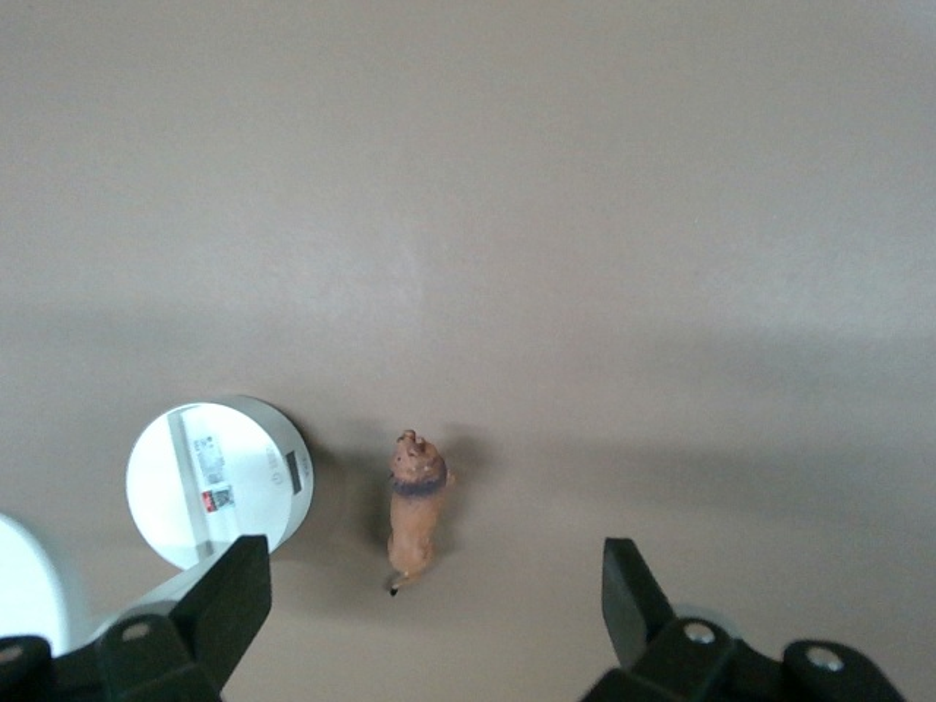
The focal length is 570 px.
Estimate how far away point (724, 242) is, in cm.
35.9
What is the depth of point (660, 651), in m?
0.099
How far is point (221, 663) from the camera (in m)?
0.124
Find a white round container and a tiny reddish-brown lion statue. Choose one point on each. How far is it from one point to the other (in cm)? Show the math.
White round container: pixel (220, 481), depth ≈ 37.1 cm
Tiny reddish-brown lion statue: pixel (416, 505), depth ≈ 33.1 cm
Gap across the image ≈ 13.3 cm
Depth gap = 37.1 - 33.1 = 4.0 cm
Straight-line distance = √(gap across the image² + depth gap²) = √(13.3² + 4.0²) = 13.9 cm
